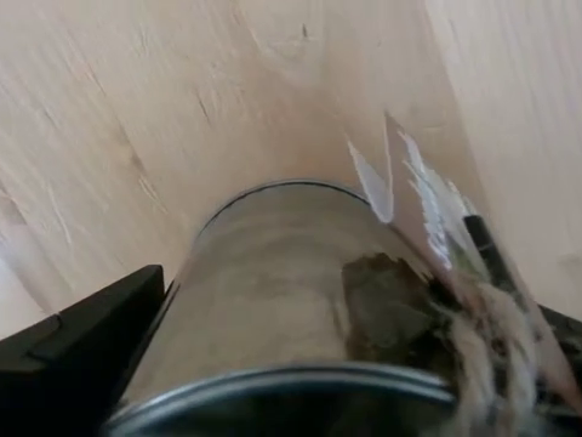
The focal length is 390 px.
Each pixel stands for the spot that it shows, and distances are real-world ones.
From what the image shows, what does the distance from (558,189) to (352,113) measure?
0.066 meters

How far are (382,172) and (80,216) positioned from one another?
97 millimetres

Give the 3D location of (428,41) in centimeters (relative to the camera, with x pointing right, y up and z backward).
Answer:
(3.8, 4.8, -11.0)

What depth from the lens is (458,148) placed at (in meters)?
0.119

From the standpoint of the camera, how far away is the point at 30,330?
6.5cm

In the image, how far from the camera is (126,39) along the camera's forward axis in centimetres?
10.9

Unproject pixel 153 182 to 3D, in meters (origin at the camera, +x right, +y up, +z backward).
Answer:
(-0.044, 0.011, -0.121)

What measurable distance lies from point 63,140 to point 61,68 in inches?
0.83

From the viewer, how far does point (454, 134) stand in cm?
11.8

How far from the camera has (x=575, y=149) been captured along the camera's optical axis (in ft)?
0.391

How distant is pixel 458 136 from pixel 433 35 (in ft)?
0.095

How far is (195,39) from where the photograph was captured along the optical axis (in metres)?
0.109

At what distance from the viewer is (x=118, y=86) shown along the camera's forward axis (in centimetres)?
11.3

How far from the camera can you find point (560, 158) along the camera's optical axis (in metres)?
0.120
